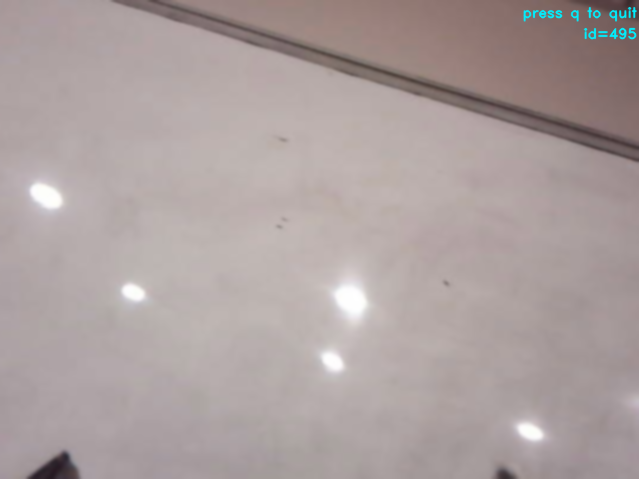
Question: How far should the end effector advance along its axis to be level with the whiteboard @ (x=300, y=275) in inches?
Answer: 9.8 in

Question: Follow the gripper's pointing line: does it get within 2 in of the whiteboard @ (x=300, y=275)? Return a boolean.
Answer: False

